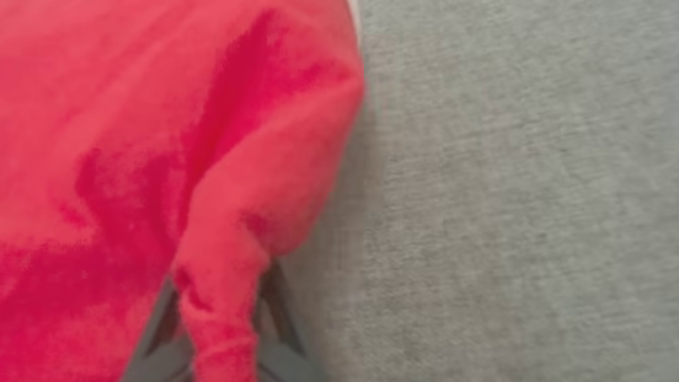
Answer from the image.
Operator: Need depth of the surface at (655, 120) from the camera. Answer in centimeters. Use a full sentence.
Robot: The scene depth at the surface at (655, 120) is 14.0cm.
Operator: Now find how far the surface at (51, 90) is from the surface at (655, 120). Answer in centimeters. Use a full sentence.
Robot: The 3D distance between the surface at (655, 120) and the surface at (51, 90) comes to 12.8cm.
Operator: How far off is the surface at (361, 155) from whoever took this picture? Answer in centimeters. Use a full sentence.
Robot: In this image, the depth of the surface at (361, 155) is roughly 15.0cm.
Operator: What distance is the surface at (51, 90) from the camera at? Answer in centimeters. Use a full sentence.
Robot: The surface at (51, 90) has a depth from the camera of 12.2cm.
